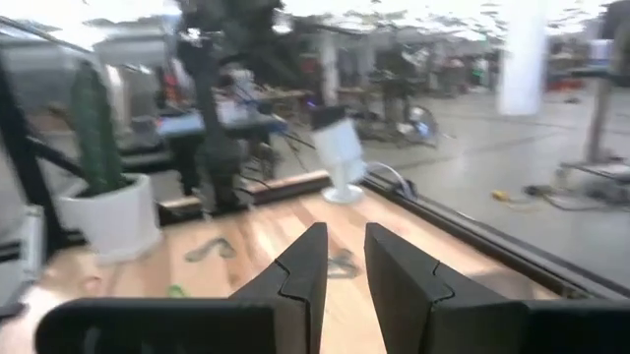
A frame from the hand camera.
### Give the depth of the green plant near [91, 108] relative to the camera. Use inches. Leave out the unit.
21.4

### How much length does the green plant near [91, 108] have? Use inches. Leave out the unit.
8.9

